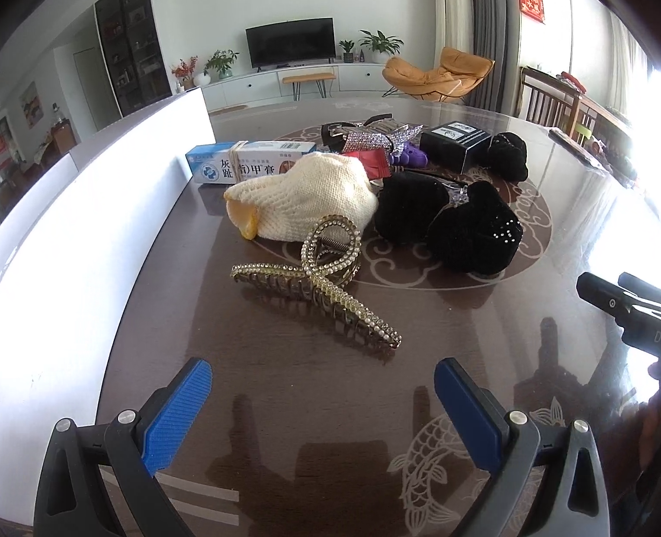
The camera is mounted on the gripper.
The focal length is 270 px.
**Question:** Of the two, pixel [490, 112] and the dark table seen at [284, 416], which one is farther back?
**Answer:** pixel [490, 112]

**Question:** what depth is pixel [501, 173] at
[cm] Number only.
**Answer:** 27.4

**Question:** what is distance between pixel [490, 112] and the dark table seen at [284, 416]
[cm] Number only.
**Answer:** 77.4

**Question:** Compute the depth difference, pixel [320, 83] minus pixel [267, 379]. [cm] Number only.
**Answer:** 212.2

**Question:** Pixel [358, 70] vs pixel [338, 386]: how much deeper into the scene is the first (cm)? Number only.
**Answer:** 202.6

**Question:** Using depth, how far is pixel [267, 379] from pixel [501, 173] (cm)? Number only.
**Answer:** 34.2

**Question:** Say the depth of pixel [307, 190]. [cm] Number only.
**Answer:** 16.3

